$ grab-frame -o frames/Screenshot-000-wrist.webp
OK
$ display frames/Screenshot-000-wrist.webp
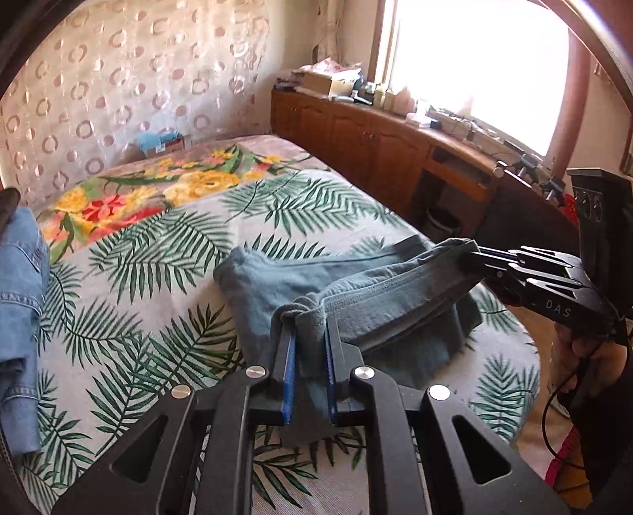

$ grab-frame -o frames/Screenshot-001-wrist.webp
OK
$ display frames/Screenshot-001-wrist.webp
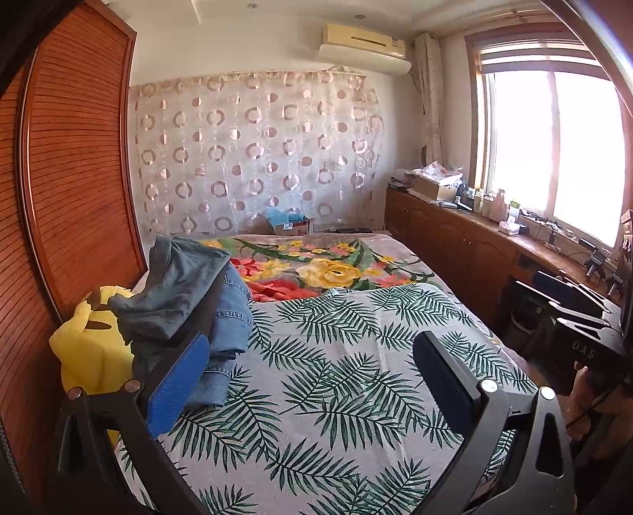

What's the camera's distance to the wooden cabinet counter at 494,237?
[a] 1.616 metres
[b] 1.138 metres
[b]

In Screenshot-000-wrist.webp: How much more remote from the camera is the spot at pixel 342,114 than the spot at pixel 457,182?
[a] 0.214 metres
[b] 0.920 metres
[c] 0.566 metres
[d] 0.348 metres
[d]

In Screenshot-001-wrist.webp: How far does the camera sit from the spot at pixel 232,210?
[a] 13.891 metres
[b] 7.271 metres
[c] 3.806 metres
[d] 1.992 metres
[d]

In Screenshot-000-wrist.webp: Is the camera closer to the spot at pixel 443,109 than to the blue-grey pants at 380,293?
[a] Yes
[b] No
[b]

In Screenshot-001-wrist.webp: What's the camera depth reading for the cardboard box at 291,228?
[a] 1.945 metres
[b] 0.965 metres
[a]

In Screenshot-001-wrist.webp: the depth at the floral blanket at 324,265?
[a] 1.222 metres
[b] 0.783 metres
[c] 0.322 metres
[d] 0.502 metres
[a]

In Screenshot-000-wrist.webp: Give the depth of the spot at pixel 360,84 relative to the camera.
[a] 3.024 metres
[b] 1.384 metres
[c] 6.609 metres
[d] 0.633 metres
[b]

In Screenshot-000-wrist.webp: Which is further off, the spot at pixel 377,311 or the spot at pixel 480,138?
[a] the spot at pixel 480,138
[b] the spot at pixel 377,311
[a]

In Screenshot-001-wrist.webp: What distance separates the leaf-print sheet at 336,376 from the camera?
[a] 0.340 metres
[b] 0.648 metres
[a]

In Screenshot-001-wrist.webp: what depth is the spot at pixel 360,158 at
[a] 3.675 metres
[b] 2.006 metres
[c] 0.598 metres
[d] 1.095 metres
[b]

